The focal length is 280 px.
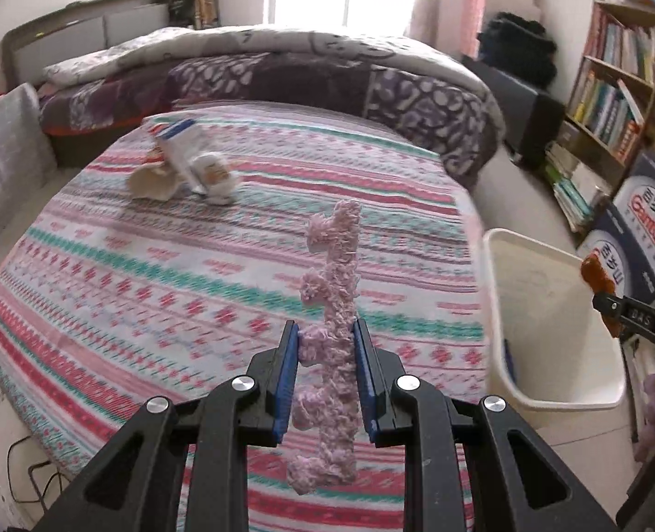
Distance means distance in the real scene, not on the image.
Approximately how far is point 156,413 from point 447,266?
0.264 m

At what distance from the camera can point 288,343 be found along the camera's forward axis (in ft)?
0.349

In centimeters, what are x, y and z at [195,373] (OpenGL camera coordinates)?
(-9.4, -7.8, -17.8)

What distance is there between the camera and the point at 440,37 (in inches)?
65.40

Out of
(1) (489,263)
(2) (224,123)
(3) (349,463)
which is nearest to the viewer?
(3) (349,463)

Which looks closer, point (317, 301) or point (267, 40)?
point (317, 301)

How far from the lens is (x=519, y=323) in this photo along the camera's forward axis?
0.403 meters

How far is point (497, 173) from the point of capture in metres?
0.976

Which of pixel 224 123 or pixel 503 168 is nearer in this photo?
pixel 224 123

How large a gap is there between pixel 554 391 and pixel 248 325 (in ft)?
1.443

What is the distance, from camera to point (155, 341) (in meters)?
0.188

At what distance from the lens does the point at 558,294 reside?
33.3 cm

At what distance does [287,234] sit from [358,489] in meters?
0.227

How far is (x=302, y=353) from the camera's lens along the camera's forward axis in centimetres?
11.6

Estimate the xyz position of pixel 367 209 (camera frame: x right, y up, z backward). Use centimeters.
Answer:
(4.4, 6.2, -30.8)

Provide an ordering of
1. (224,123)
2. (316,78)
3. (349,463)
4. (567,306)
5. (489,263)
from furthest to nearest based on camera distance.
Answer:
1. (316,78)
2. (224,123)
3. (567,306)
4. (489,263)
5. (349,463)

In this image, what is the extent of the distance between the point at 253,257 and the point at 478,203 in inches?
31.98

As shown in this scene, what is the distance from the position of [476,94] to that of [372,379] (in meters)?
0.698

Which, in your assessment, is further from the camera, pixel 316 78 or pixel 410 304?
pixel 316 78

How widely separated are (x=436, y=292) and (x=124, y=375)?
0.889 ft

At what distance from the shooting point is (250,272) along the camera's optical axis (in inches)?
9.47

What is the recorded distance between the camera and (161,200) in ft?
0.964

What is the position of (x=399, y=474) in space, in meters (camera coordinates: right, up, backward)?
(0.046, -0.135, -0.144)
